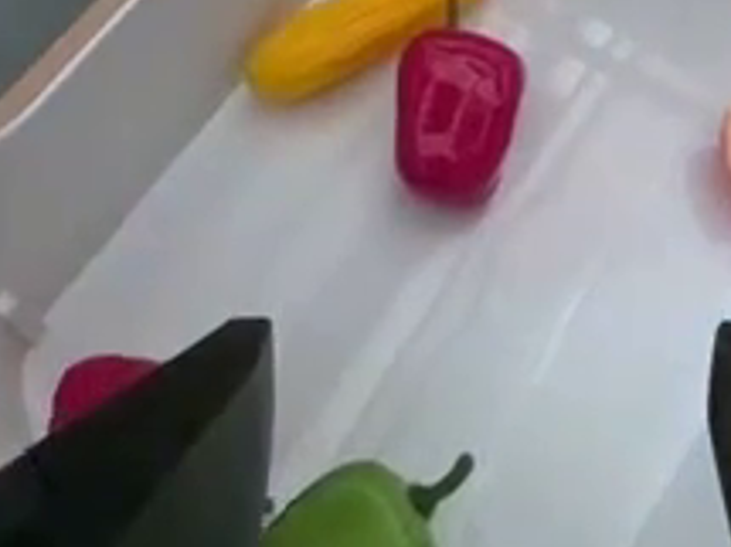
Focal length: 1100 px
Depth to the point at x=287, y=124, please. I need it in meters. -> 0.245 m
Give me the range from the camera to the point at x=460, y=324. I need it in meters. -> 0.232 m
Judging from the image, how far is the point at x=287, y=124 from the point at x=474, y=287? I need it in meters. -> 0.055 m
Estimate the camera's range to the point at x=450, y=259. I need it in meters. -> 0.236 m
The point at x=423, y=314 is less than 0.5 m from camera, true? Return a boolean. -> true
